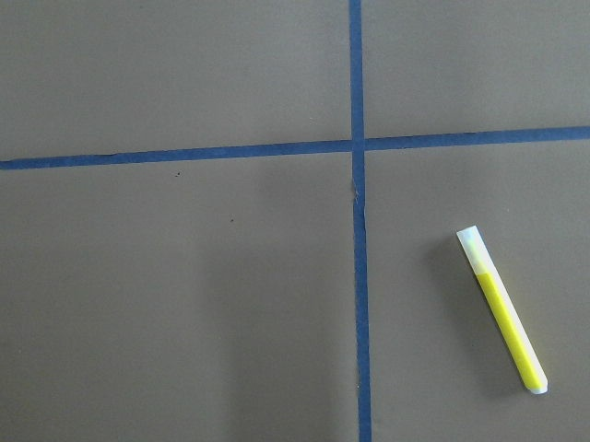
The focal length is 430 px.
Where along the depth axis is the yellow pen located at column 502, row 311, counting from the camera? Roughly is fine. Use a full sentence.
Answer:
The depth of the yellow pen located at column 502, row 311 is 32 cm.
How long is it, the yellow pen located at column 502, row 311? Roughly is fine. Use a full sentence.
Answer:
The maximum extent of the yellow pen located at column 502, row 311 is roughly 13 cm.
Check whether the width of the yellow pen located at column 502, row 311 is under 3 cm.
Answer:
Yes
